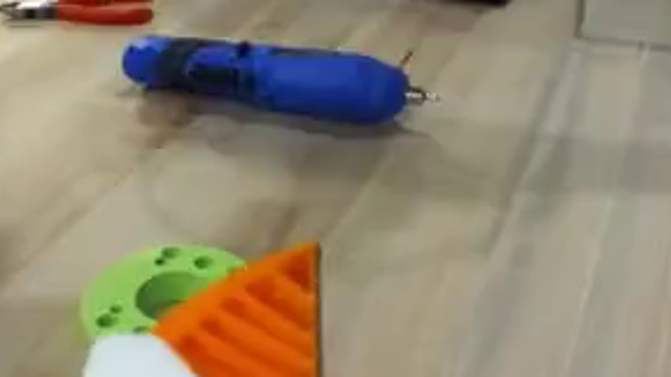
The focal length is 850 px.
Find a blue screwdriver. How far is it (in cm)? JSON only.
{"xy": [311, 82], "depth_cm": 57.1}
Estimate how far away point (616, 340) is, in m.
0.419
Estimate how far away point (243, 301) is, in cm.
16.9
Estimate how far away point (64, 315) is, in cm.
42.6
